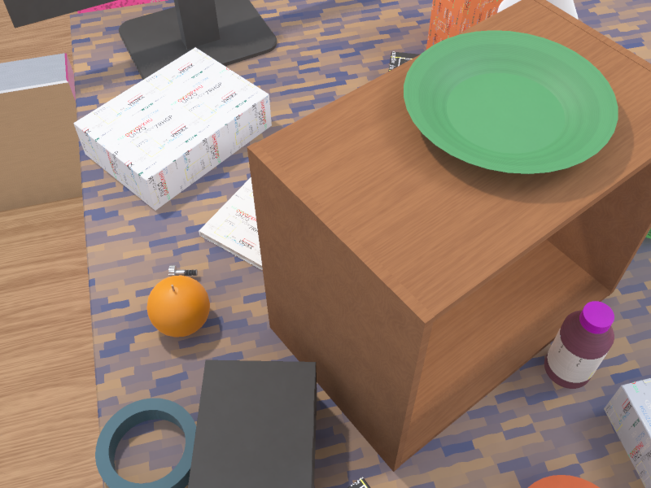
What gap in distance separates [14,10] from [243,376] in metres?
0.63

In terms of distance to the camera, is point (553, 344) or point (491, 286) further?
point (491, 286)

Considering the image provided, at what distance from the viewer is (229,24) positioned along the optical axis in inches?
45.20

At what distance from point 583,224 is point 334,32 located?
0.54 m

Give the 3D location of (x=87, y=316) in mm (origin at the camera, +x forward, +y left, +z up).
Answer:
(1840, 614, -188)

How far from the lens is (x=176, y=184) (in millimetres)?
930

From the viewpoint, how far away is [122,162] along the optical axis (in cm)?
90.0

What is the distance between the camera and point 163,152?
2.979 ft

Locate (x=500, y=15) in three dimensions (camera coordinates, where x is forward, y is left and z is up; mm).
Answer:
(696, -171, 222)

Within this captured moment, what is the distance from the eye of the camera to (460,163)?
57.8cm

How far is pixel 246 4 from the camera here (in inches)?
46.49

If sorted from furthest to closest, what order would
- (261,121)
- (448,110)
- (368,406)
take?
(261,121)
(368,406)
(448,110)

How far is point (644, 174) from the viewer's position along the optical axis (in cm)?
71.0

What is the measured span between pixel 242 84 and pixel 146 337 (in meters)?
0.38

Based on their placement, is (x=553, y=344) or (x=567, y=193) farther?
(x=553, y=344)

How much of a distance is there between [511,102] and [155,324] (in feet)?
1.43

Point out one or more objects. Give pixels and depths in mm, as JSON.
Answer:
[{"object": "plate", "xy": [510, 102], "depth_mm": 615}, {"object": "bottle", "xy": [580, 346], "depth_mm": 713}]

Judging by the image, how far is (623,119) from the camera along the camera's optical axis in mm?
608
